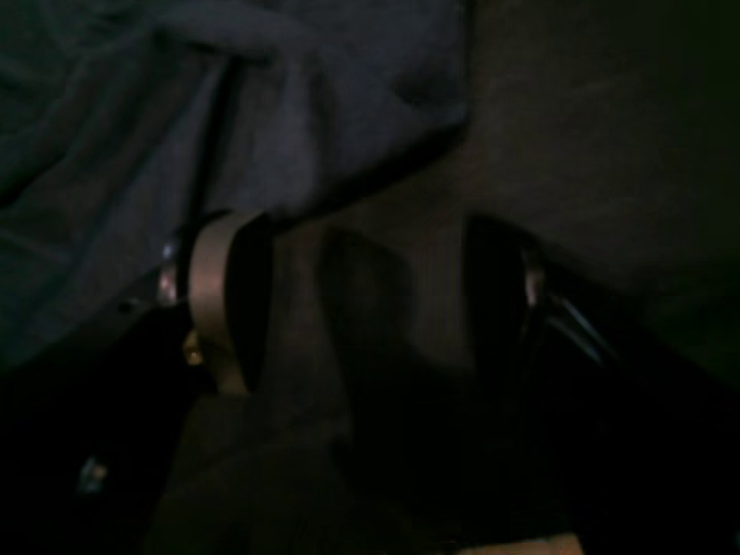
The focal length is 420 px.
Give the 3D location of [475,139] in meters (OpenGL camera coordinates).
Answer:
(0.028, 0.037, -0.113)

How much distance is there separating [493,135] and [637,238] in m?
0.044

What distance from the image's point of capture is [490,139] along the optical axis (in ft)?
0.372

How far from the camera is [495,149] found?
0.113 meters

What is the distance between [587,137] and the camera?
0.104m

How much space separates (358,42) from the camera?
0.400ft

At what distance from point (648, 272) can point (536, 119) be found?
0.153ft

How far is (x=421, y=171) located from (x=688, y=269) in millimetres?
68

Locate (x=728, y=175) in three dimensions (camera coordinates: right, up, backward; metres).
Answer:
(0.079, 0.023, -0.094)

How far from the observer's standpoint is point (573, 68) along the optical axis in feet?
0.338

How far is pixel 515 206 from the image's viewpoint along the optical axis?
11.2 cm

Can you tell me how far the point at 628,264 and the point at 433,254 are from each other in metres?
0.047

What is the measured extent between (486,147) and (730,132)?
5.2 cm

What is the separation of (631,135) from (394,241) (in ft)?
0.204

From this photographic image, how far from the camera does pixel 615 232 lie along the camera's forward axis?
0.344 ft

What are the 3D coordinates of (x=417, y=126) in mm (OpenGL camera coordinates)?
(12, 39, -109)

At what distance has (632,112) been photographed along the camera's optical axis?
10.0cm

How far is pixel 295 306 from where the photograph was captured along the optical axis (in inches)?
5.42
